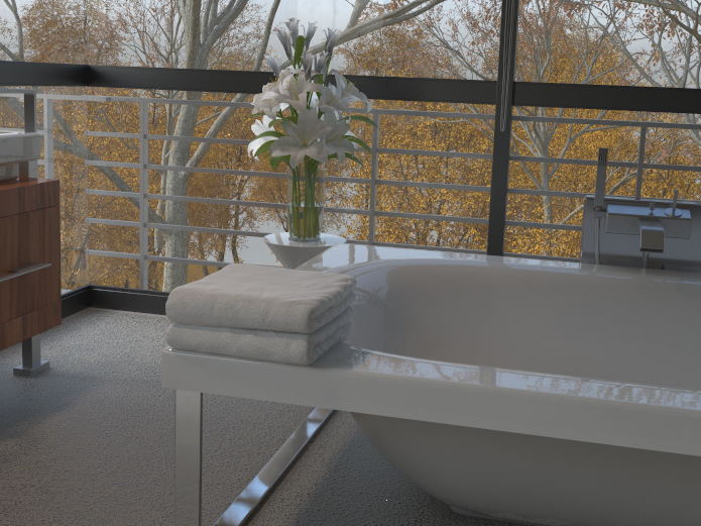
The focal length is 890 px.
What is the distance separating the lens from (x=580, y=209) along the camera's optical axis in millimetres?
34398

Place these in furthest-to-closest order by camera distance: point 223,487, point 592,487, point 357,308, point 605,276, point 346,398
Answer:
1. point 605,276
2. point 357,308
3. point 223,487
4. point 592,487
5. point 346,398

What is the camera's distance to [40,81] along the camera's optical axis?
3565 millimetres

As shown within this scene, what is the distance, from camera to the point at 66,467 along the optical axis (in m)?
2.46

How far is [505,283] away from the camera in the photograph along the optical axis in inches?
110

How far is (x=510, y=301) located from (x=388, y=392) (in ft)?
3.71

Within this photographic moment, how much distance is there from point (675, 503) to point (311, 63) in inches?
71.7

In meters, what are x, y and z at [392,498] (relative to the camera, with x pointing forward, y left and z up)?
(2.34, -0.11, -0.61)

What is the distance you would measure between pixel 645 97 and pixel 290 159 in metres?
1.36

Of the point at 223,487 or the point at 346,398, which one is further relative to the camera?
the point at 223,487

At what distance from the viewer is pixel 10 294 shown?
272 cm

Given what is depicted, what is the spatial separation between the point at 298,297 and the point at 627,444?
68 cm

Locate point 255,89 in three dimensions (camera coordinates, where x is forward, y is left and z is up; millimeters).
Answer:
(3699, 394, 722)

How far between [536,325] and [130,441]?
1257 millimetres

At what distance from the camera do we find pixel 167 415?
9.35 ft

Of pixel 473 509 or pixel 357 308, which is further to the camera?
pixel 357 308

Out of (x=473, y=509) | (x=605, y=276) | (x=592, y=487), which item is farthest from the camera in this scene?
(x=605, y=276)

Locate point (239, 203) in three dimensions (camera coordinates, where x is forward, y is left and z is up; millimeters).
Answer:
(8077, 1000, 539)

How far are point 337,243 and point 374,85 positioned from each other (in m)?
0.82

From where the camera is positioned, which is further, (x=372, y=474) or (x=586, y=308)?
(x=586, y=308)

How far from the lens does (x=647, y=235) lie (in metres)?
2.65

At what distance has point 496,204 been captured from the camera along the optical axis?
351cm

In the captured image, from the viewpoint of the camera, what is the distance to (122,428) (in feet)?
8.98
